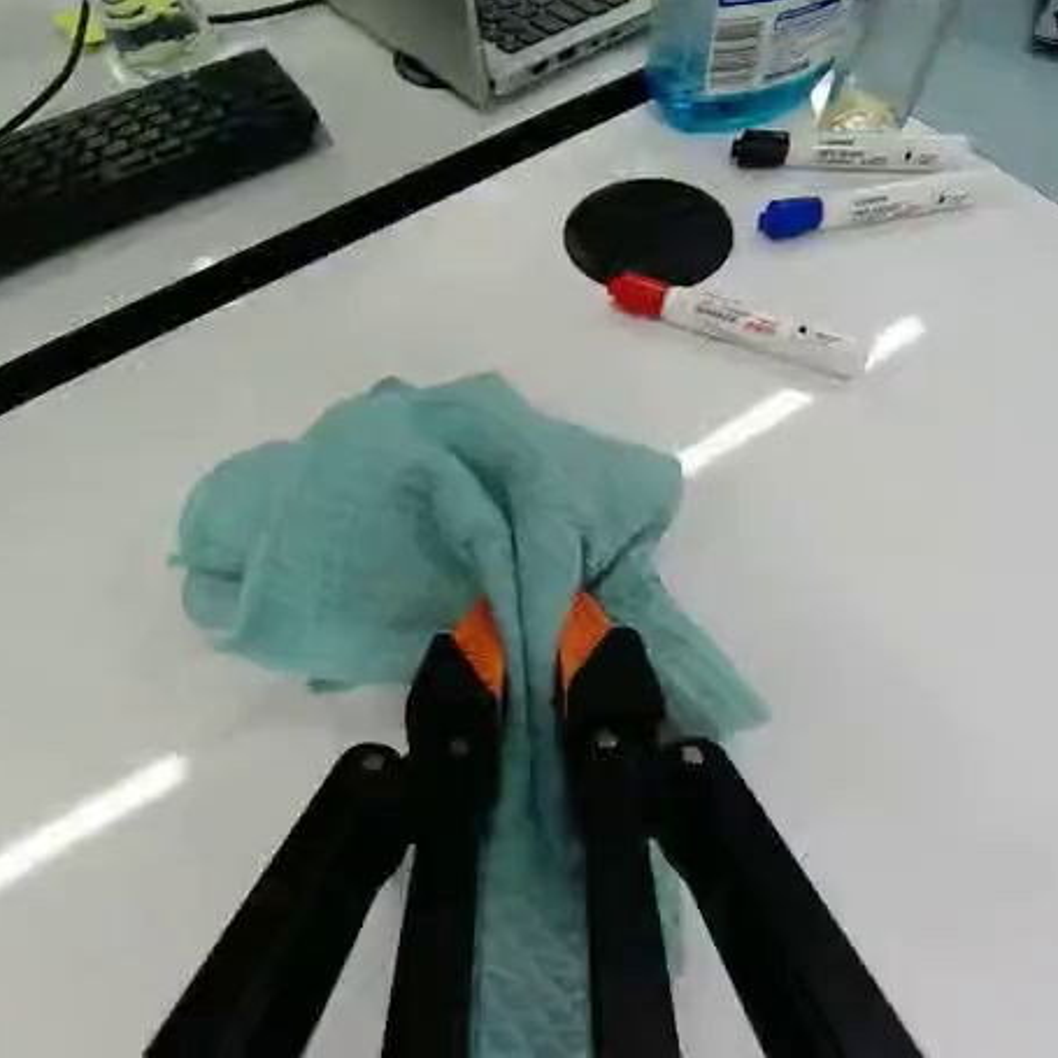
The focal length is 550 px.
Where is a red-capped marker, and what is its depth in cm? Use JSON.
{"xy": [756, 326], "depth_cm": 24.9}
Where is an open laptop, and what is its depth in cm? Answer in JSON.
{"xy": [559, 12], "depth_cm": 36.2}
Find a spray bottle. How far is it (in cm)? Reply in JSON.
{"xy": [721, 38], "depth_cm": 28.7}
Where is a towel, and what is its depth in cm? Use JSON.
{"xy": [361, 512], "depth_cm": 17.9}
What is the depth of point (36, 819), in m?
0.195
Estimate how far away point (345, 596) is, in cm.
18.9
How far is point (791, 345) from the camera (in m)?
0.247
